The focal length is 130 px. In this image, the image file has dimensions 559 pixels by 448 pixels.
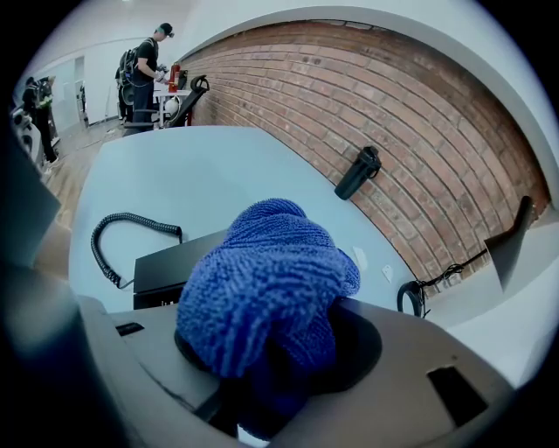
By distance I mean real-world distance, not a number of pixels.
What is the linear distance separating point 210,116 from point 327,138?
140.5cm

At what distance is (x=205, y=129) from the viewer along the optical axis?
0.48 m

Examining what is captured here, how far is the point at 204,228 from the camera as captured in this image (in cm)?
21.4

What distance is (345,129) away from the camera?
41.5cm

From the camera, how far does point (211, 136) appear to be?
0.44 m

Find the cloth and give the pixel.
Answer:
(267, 288)

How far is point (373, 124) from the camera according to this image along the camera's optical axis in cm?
34.0

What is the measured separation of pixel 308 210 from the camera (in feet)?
1.16

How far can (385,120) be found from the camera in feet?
1.00

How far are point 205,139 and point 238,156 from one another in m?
0.17

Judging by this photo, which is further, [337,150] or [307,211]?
[337,150]

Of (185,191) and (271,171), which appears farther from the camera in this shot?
(271,171)

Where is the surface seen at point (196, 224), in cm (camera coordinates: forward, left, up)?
(21.3, 14.3, -0.3)

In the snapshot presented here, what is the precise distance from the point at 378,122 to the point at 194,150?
0.62 meters

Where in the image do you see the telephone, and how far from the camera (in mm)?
(179,260), 122 mm

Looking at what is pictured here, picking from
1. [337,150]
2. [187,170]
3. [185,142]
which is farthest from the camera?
[337,150]

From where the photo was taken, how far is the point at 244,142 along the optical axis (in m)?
0.50

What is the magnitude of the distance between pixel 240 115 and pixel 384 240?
1.15 metres

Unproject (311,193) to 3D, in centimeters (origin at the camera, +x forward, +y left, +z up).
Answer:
(41.1, -10.6, 9.2)
